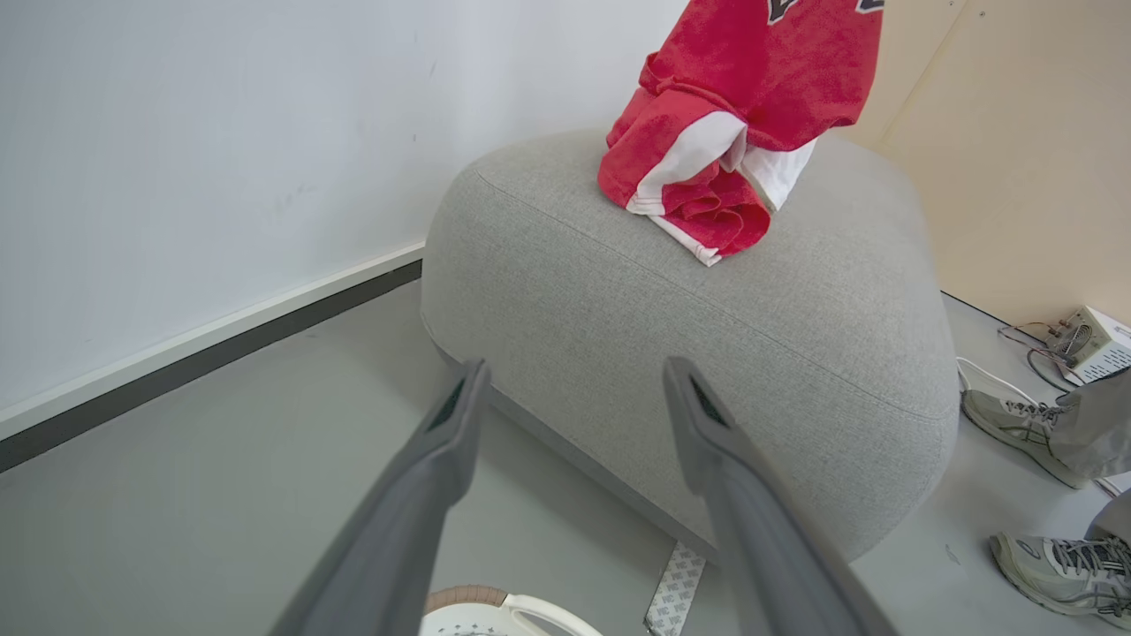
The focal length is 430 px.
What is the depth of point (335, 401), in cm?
57.5
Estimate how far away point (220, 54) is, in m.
0.39
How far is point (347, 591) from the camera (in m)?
0.06
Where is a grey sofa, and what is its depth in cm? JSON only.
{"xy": [707, 326], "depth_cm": 36.6}
